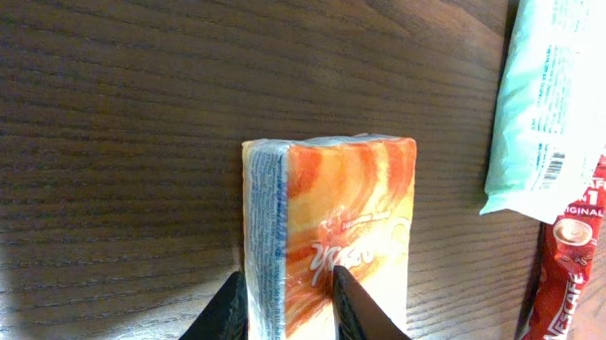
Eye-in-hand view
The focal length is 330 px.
- Taking horizontal pixel position as a number rising toward the right, does the red pack at (571, 236) score lower than the orange pack at (328, 187)?
- no
- With only the camera's flash as light, would the orange pack at (328, 187) receive less flash light than the red pack at (571, 236)?
- no
- Split the photo with one vertical cut so the red pack at (571, 236) and the orange pack at (328, 187) land in different parts: is the orange pack at (328, 187) in the right or left part?
- left
- For the orange pack at (328, 187) and the red pack at (571, 236) to be equally far from the camera by moving only the red pack at (571, 236), should the red pack at (571, 236) go toward the camera or away from the camera?
- toward the camera
